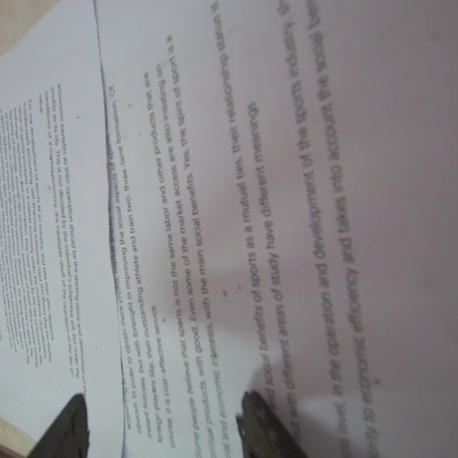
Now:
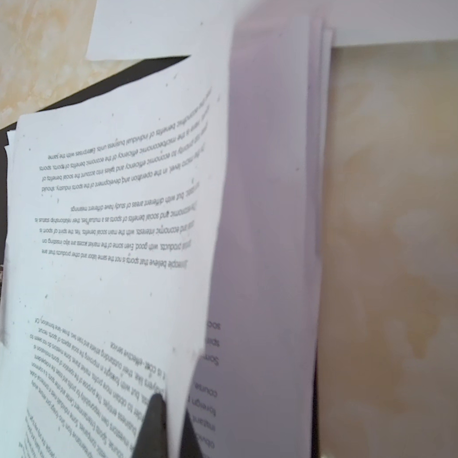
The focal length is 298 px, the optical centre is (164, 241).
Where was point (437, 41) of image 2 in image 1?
out of view
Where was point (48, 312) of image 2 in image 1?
out of view
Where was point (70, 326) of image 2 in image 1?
out of view
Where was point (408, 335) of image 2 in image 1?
out of view
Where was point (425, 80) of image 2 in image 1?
out of view
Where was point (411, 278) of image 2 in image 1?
out of view
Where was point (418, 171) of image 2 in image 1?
out of view
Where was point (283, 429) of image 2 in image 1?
out of view
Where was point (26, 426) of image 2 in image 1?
out of view
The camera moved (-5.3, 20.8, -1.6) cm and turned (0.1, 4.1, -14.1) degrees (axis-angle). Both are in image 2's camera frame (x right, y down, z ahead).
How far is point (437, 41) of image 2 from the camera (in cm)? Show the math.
Match in image 1: out of view, so can't triangulate
Depth by eye ≈ 9.1 cm
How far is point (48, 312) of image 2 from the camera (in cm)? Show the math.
Match in image 1: out of view, so can't triangulate
Depth by eye ≈ 19.7 cm
